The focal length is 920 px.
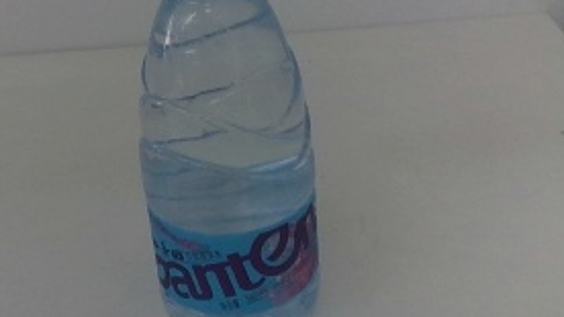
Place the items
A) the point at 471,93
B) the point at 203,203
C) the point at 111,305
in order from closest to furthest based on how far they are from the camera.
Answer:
the point at 203,203, the point at 111,305, the point at 471,93

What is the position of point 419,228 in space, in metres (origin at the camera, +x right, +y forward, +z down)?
(0.064, 0.436, 0.032)

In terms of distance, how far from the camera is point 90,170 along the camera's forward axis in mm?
489

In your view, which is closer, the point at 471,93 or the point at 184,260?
the point at 184,260

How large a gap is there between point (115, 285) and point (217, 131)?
0.12 meters

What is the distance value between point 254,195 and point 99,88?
0.28 metres

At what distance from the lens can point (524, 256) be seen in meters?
0.41

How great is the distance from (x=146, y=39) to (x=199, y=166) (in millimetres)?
337

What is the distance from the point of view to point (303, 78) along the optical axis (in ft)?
1.91

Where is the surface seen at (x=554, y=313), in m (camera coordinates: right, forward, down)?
(0.109, 0.381, 0.062)

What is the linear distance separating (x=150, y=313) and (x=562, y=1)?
40.4 centimetres

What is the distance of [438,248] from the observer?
0.42 metres

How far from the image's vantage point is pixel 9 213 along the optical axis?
0.46m

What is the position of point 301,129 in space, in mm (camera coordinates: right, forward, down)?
(7, 336, -10)

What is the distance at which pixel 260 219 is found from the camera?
1.087ft

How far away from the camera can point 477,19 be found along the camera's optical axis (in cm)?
65.5

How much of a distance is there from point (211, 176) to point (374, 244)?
128 mm

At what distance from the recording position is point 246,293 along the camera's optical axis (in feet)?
1.13

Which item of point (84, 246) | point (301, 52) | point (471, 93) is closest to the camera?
point (84, 246)

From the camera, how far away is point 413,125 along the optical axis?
1.715 feet

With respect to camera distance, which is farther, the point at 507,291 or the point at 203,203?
the point at 507,291

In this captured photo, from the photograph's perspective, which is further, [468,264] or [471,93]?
[471,93]

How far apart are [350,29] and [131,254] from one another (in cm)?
28.4
